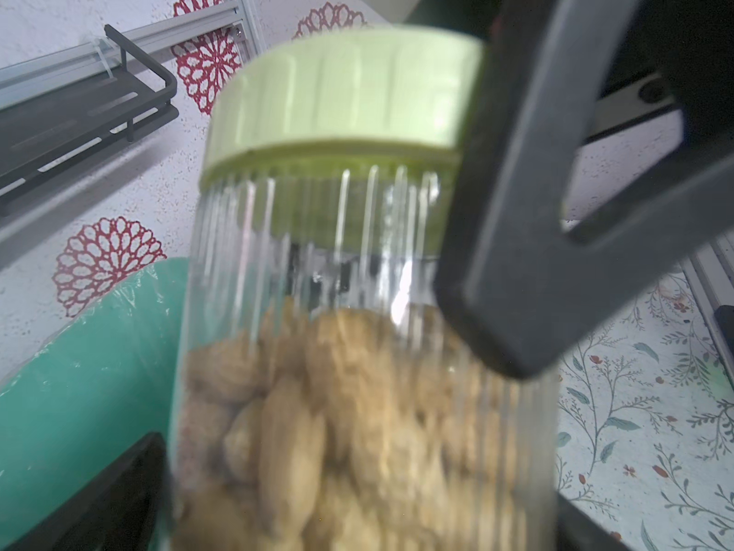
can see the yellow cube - NO
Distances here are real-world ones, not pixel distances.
point <60, 247> to point <9, 350> dist - 13.2 cm
point <44, 126> observed depth - 29.3 cm
